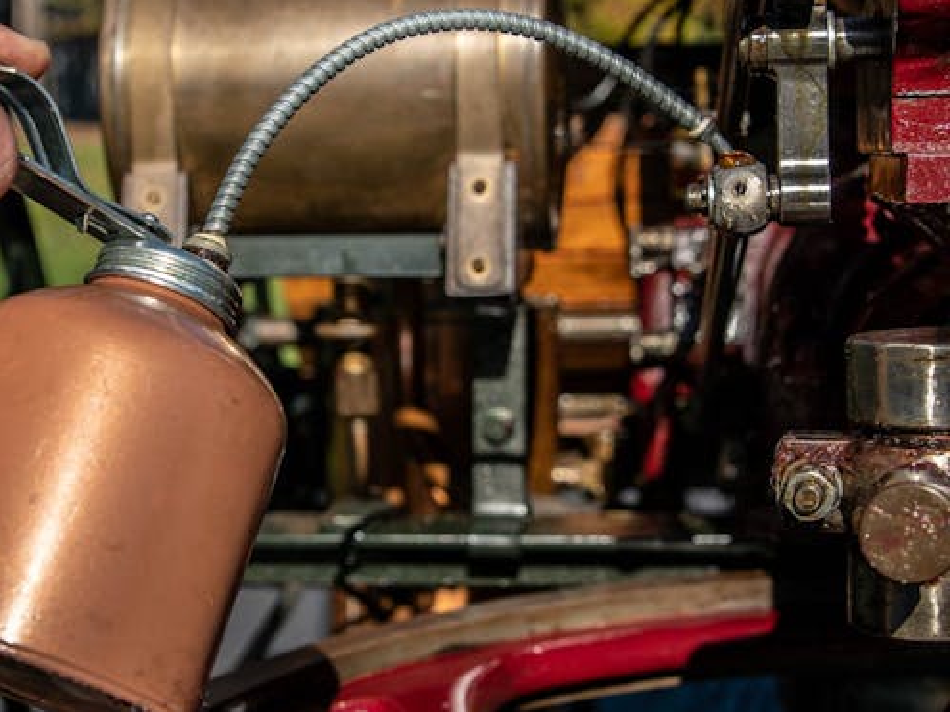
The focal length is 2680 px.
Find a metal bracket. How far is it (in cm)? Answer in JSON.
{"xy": [499, 423], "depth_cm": 109.7}
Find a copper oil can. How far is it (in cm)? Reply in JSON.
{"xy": [87, 494], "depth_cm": 64.7}
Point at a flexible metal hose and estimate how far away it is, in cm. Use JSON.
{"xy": [427, 29], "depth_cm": 74.7}
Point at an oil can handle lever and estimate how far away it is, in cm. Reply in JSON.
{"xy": [33, 183], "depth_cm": 71.2}
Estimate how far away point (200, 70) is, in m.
1.05
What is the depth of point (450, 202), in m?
1.04
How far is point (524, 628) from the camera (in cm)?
96.6
